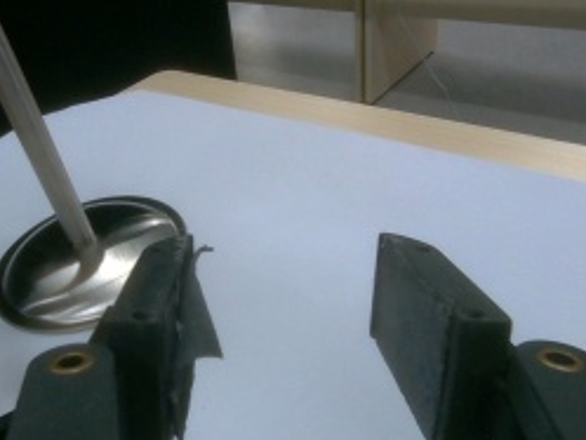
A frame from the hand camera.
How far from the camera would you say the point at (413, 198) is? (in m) about 0.389 m
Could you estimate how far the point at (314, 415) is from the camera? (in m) about 0.254 m
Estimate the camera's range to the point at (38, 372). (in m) about 0.063 m
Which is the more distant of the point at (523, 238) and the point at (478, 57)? the point at (478, 57)
